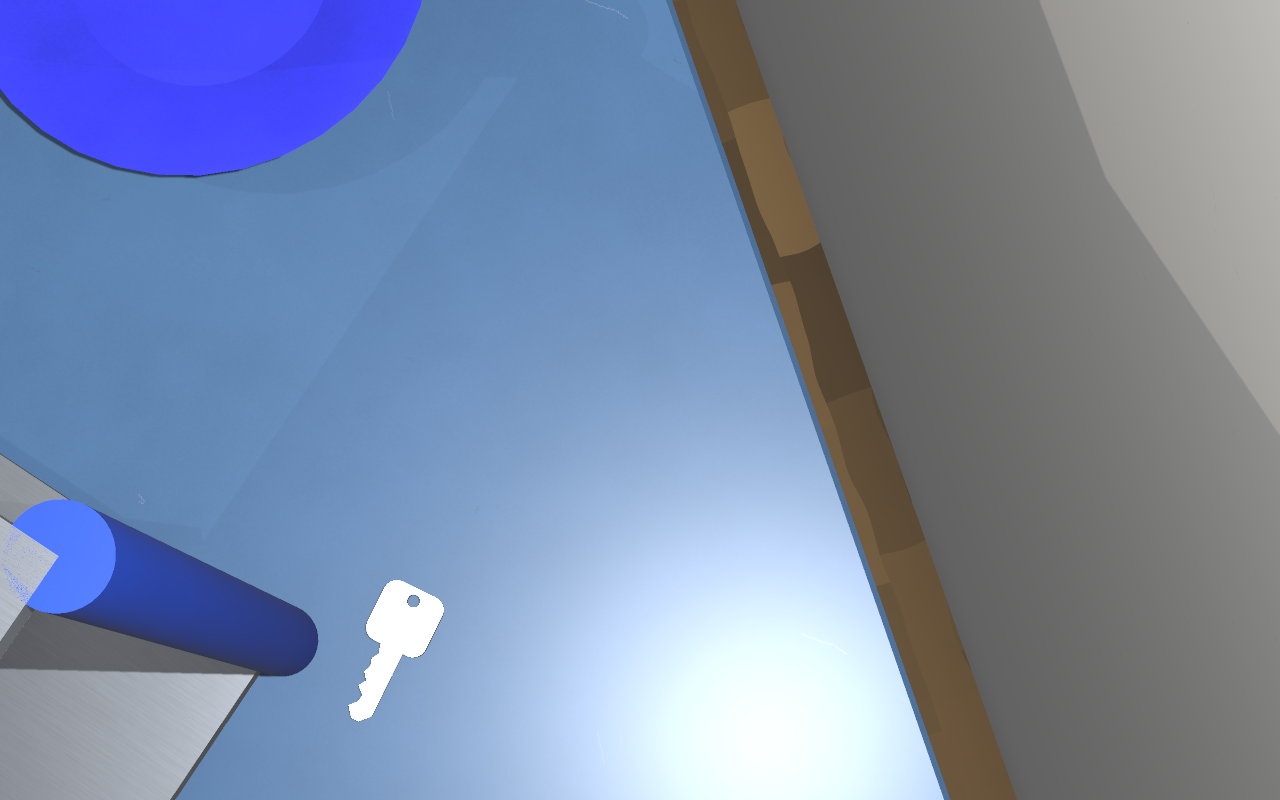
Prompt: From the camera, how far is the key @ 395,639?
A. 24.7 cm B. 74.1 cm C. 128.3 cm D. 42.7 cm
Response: B.

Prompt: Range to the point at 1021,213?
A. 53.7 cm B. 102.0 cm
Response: B.

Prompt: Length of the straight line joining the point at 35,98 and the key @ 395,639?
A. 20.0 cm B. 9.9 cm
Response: A.

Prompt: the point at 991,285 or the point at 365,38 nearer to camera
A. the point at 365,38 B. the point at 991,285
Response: A.

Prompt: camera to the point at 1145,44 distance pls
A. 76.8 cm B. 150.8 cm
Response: A.

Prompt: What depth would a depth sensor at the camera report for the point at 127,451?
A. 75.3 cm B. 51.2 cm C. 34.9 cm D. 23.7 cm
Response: A.

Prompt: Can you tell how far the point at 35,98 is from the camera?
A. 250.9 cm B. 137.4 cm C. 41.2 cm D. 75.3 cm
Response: D.

